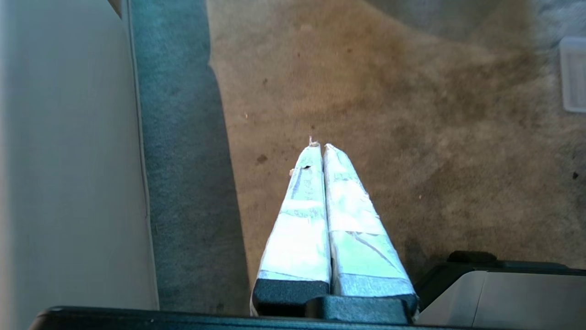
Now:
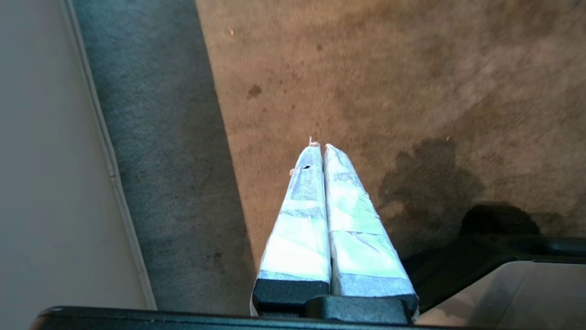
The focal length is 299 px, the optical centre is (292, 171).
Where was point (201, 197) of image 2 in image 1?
[210, 248]
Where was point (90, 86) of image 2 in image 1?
[140, 146]
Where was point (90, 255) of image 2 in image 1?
[125, 269]
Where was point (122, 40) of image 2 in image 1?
[161, 120]
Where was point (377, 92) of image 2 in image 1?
[359, 160]
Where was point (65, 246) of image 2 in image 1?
[112, 254]
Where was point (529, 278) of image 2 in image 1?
[487, 287]
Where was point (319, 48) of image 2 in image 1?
[313, 128]
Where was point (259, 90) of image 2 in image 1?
[265, 158]
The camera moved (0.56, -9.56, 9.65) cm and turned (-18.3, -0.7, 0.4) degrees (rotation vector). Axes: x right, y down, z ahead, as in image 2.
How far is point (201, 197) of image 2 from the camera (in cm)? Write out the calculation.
Match in image 1: (210, 248)
Lens distortion: small
Corrected for the turn = (210, 248) rotated by (18.3, 0.7, -0.4) degrees = (216, 151)
Parallax in y = 151 - 197 = -46 px
Pixels from centre = 151 - 171 = -20 px
Depth = (focal length * move down - pixels from centre * move ahead) / parallax = (299 * (-9.56) - (-20) * 9.65) / (-46) = (-2858.44 - (-193)) / (-46) = -2665.44 / (-46) = 57.9 cm
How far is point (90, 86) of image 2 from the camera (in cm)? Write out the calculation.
Match in image 1: (140, 146)
Lens distortion: small
Corrected for the turn = (140, 146) rotated by (18.3, 0.7, -0.4) degrees = (132, 45)
Parallax in x = 132 - 90 = 42 px
Pixels from centre = 132 - 292 = -160 px
Depth = (focal length * move right - pixels from centre * move ahead) / parallax = (299 * 0.56 - (-160) * 9.65) / 42 = (167.44 - (-1544)) / 42 = 1711.44 / 42 = 40.7 cm
